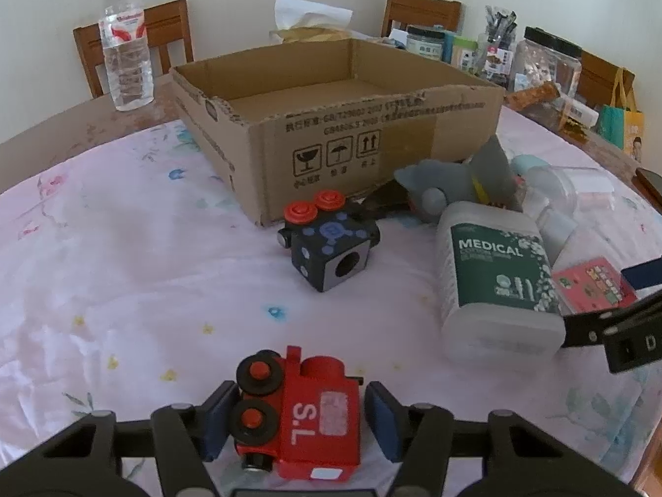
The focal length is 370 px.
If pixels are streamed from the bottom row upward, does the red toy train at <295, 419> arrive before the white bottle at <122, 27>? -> Yes
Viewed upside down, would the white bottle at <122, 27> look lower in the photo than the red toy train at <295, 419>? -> Yes
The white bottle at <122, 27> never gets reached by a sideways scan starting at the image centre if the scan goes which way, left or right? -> Right
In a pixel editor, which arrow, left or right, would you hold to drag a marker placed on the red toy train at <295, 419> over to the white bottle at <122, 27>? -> Left
